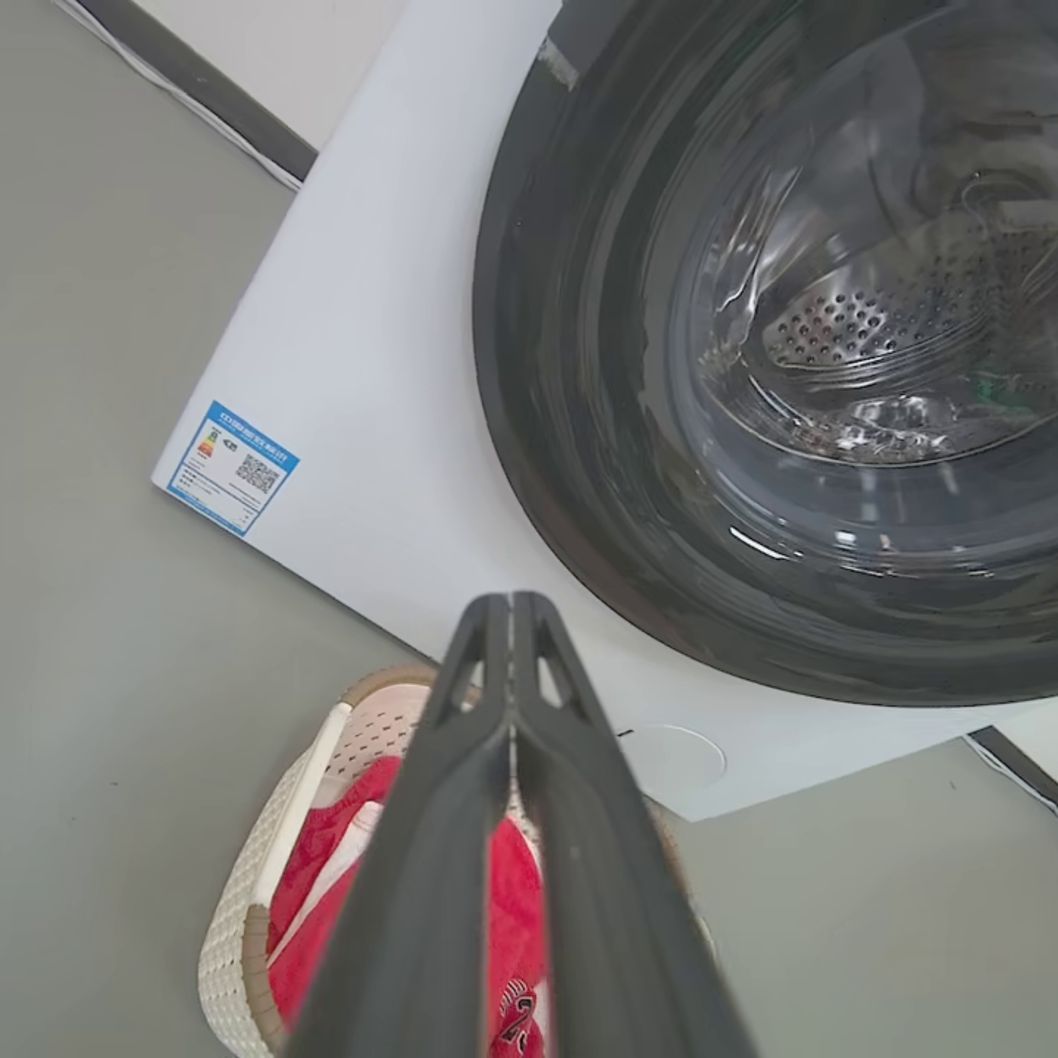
1. How wide do my fingers need to spread to hold the blue-edged label located at column 232, row 468?
That'd be about 0.073 m.
